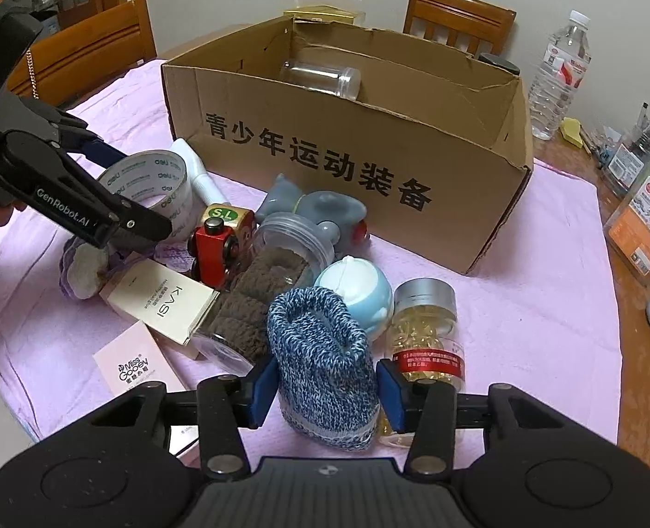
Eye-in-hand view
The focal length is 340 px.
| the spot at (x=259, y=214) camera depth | 22.8 cm |
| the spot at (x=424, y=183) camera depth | 21.2 cm |
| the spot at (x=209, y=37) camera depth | 61.6 cm |
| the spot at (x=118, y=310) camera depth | 19.6 cm |
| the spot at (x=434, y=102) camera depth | 36.5 cm |
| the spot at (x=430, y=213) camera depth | 22.6 cm |
